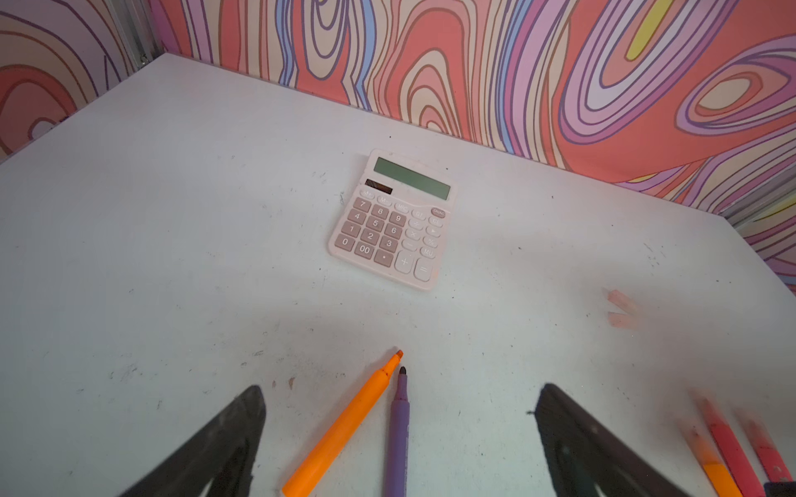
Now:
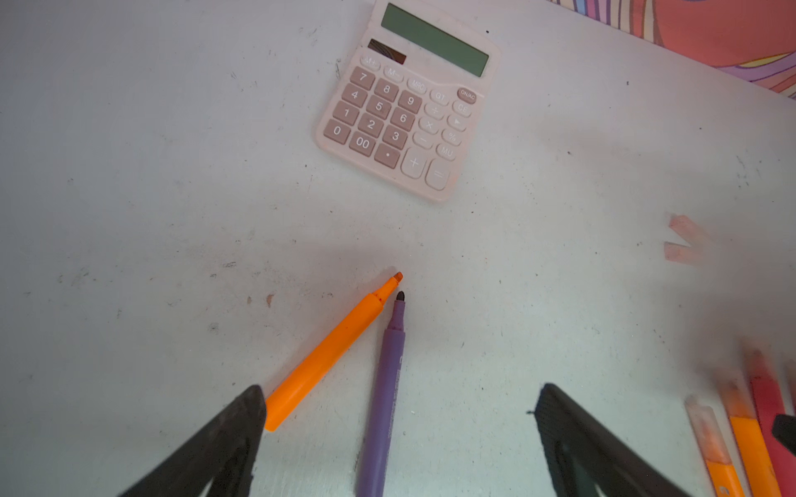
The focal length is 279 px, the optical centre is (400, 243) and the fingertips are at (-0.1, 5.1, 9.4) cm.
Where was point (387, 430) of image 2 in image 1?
out of view
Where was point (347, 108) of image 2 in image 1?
[352, 225]
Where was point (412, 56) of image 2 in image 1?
[397, 188]
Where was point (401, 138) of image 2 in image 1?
[393, 244]
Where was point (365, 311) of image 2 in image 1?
[374, 385]
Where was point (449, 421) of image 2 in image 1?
[456, 490]
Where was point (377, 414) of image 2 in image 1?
[392, 484]
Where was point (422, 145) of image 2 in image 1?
[409, 249]
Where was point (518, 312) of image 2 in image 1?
[502, 379]
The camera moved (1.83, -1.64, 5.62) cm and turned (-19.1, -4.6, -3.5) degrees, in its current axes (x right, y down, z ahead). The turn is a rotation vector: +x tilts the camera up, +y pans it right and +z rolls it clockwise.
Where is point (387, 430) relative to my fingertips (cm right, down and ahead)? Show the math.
In image 1: out of view, so can't triangulate
Depth by eye ≈ 17.0 cm
Right of the camera ≈ -0.8 cm
Down from the camera ≈ 10.7 cm
Offset = (right, down, depth) − fingertips = (-0.8, 10.7, 17.0) − (-0.1, 5.1, 9.4) = (-0.7, 5.6, 7.6) cm
Would the fingertips close on that exact spot? no
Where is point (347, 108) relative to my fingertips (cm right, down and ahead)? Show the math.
In image 1: (352, 225)
Lens distortion: small
With the camera's turn undone = (352, 225) rotated by (19.1, 4.6, 3.5) degrees = (376, 124)
Shift in x = 376 − 347 = 29 px
Pixels from centre = 376 − 400 = -24 px
Depth = (focal length × move right − pixels from centre × move ahead) / shift = (279 × 1.83 − (-24) × 5.62) / 29 = (510.57 − (-134.88)) / 29 = 645.45 / 29 = 22.3 cm
Right of the camera ≈ -4.3 cm
Down from the camera ≈ -10.2 cm
Offset = (right, down, depth) − fingertips = (-4.3, -10.2, 22.3) − (-0.1, 5.1, 9.4) = (-4.2, -15.3, 12.9) cm
Would the fingertips close on that exact spot? no
